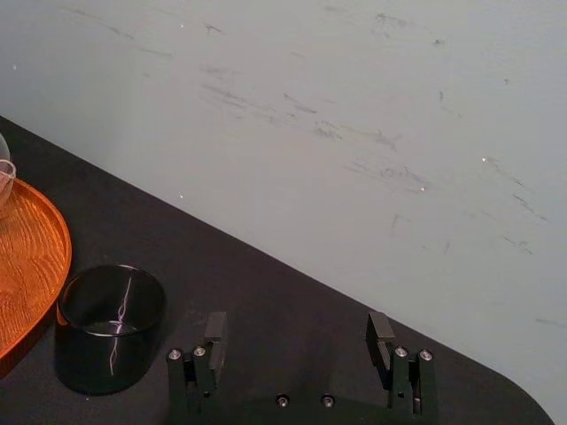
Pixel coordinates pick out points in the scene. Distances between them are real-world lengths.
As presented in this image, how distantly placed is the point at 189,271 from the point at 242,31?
25.7 centimetres

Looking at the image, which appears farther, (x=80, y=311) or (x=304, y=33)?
(x=304, y=33)

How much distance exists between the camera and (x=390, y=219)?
0.382m

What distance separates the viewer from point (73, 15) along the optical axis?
1.352 ft

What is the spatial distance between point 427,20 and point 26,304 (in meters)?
0.409

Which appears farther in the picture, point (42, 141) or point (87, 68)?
point (42, 141)

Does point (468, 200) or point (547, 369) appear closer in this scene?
point (468, 200)

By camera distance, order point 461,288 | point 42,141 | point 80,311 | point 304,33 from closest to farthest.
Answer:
1. point 80,311
2. point 304,33
3. point 461,288
4. point 42,141

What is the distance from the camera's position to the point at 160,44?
0.392 meters

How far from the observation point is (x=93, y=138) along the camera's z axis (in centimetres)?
46.4

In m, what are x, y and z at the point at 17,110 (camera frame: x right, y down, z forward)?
(-0.379, -0.153, 0.489)

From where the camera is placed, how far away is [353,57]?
0.339m

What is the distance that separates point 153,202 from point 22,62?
0.255 m

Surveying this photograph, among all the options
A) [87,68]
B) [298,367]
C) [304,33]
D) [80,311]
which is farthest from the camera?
[87,68]

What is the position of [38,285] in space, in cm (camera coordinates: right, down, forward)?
(-20.0, 5.5, 28.0)

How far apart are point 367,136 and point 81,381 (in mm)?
317

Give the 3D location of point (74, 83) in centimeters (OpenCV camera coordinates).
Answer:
(-27.0, -17.3, 44.4)

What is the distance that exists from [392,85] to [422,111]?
0.038 metres

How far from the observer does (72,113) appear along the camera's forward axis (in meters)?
0.461

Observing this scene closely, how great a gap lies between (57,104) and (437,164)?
48.3 centimetres

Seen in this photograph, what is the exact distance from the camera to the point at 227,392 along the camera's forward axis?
0.262m

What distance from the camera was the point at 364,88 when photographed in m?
0.346

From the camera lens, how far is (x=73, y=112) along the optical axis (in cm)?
46.0
